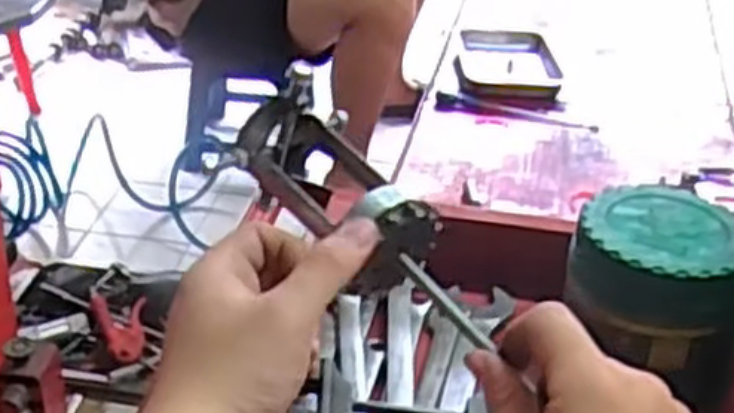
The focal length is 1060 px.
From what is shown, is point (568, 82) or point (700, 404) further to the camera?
point (568, 82)

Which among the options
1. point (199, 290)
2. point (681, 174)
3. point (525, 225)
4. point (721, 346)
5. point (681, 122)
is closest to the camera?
point (199, 290)

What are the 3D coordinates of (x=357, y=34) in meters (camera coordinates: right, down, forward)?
(-0.018, -0.318, 1.955)

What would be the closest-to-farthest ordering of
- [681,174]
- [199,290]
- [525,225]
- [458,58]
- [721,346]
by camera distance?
[199,290]
[721,346]
[525,225]
[681,174]
[458,58]

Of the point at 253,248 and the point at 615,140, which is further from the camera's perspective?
the point at 615,140

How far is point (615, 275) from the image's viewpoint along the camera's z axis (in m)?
0.60

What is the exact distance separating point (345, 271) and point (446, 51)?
214.9 centimetres

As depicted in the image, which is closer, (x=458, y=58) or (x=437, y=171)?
(x=437, y=171)

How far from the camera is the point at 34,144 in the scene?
7.710 ft

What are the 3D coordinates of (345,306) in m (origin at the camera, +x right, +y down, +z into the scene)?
(-0.014, 0.065, 0.688)

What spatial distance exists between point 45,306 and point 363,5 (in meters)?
0.77

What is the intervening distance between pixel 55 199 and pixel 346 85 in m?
0.72

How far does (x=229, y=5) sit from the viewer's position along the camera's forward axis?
7.118 ft

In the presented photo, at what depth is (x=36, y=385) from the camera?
1.27 metres

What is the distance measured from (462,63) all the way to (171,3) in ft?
2.36

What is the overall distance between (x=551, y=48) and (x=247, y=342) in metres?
2.26

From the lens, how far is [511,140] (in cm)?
213.2

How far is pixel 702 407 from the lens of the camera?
0.61 meters

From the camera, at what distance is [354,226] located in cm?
49.9

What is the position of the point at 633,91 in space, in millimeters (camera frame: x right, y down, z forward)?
(602, -260, 2405)

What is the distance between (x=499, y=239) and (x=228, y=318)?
0.35 m

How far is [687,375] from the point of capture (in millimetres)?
610

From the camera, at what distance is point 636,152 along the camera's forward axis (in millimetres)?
2119
